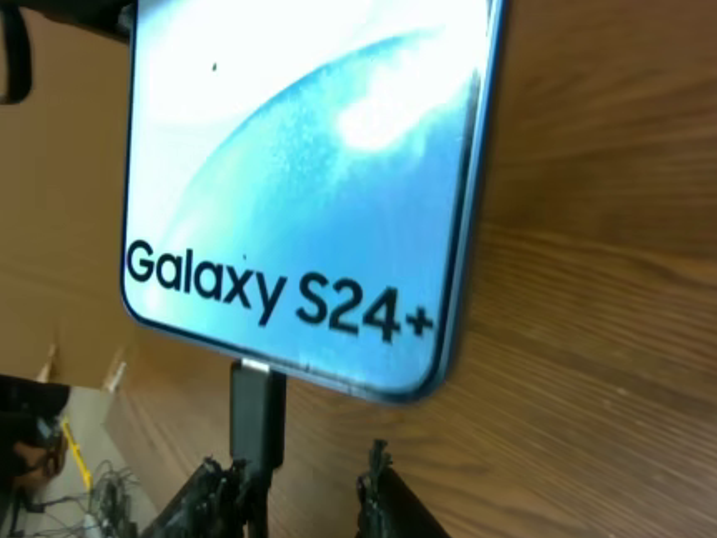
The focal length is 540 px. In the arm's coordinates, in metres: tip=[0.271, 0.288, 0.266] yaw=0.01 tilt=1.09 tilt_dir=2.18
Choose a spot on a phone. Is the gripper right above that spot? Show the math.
Phone: pixel (310, 119)
Going straight down, the gripper lands at: (713, 511)
Error right in the picture ≈ 0.023 m (as if seen from straight overhead; perspective puts the point's pixel left of the landing spot)
Error up in the picture ≈ 0.056 m
Picture right, in the arm's axes = (cos(yaw), sin(yaw)) = (cos(0.01), sin(0.01)) = (1.000, 0.010)
Picture up, in the arm's axes = (-sin(yaw), cos(yaw)) = (-0.010, 1.000)
Move = error right × picture right + error up × picture up = 0.023 × (1.000, 0.010) + 0.056 × (-0.010, 1.000) = (0.022, 0.056) m
Target = tip + move = (0.271, 0.288) + (0.022, 0.056) = (0.293, 0.344) m
Distance to move = √(0.022² + 0.056²) = 0.060 m
Lined up (within 0.02 m)? 0.060 ≥ 0.02, so no
